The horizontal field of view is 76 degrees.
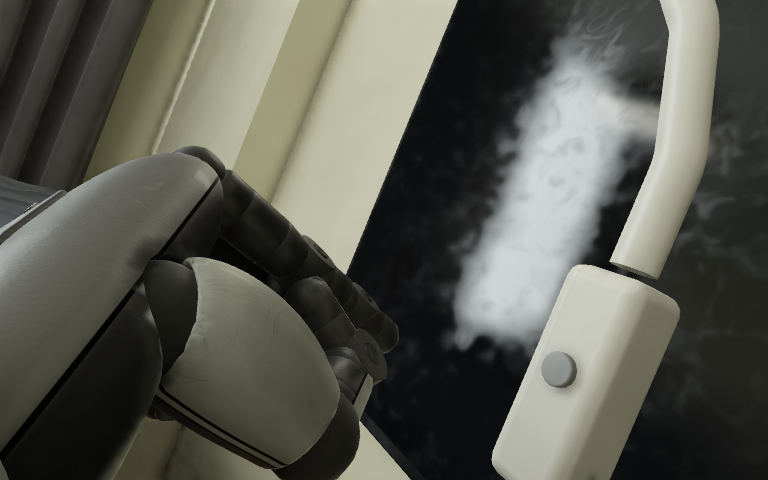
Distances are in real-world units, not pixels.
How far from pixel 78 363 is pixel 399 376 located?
23.98 inches

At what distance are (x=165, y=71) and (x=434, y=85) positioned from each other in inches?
83.92

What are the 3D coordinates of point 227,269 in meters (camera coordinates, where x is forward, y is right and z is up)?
(0.080, -0.025, -0.005)

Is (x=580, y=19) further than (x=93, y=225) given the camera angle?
Yes

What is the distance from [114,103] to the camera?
93.69 inches

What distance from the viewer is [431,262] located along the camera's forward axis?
2.159ft

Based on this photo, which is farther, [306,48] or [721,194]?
[306,48]

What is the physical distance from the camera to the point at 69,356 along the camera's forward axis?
5.5 cm

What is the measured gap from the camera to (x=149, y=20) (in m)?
2.372

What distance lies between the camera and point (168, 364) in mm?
72

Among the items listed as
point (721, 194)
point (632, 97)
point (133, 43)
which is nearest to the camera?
point (721, 194)

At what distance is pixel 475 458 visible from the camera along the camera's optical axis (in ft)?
1.676

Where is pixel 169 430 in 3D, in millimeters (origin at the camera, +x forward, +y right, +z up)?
(1347, -587, -521)

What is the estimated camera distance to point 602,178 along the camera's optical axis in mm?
493

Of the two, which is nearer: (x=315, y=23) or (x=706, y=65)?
(x=706, y=65)

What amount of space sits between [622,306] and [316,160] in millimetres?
1041

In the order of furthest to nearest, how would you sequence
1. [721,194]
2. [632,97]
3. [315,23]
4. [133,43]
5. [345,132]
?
[133,43], [315,23], [345,132], [632,97], [721,194]

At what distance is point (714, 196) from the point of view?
1.331 ft

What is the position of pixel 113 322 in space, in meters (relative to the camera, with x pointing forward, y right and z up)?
(0.062, -0.034, -0.010)

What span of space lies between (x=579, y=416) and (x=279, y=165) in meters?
1.208

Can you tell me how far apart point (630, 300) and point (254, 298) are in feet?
0.591

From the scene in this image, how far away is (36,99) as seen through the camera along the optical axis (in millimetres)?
2033
